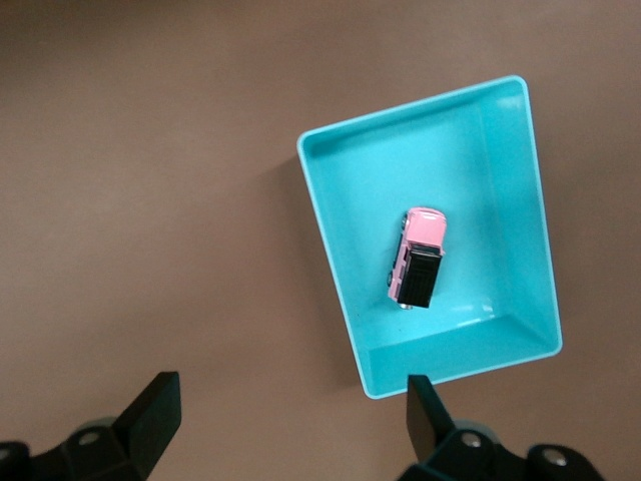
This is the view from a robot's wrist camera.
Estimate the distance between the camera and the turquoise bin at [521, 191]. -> Roughly 43.4 centimeters
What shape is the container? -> Rectangular with rounded corners.
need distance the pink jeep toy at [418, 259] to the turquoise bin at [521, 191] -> Roughly 13.7 centimeters
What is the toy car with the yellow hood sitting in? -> The hood is pink; it's in a blue tray.
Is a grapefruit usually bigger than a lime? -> Yes, a grapefruit is usually much bigger than a lime.
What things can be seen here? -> A toy car, a tray, a brown surface and black gripper fingers.
